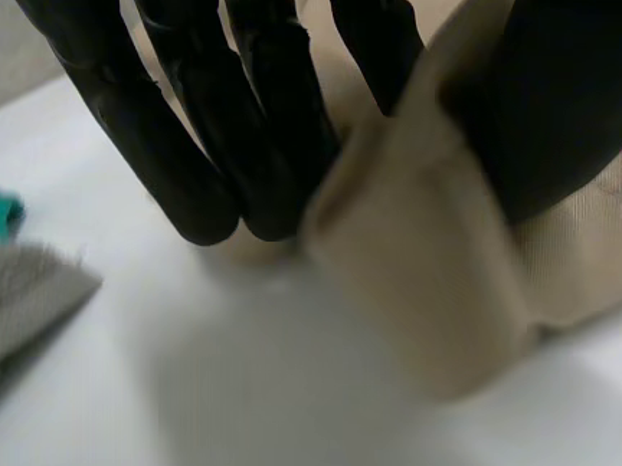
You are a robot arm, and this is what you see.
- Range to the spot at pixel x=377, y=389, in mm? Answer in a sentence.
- The camera is separated from the spot at pixel x=377, y=389 by 145mm.
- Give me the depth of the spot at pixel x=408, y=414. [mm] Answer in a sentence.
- The distance between the lens and the spot at pixel x=408, y=414 is 137mm.
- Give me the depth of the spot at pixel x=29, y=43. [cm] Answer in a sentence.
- From the viewpoint of this photo, the spot at pixel x=29, y=43 is 56.5cm away.
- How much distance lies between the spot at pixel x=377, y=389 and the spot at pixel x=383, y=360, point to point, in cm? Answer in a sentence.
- The real-world distance between the spot at pixel x=377, y=389 and the spot at pixel x=383, y=360 is approximately 0.9cm.
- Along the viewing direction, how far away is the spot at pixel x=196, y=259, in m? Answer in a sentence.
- From the lens, the spot at pixel x=196, y=259 is about 0.214m away.
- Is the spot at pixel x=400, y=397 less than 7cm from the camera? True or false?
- False.
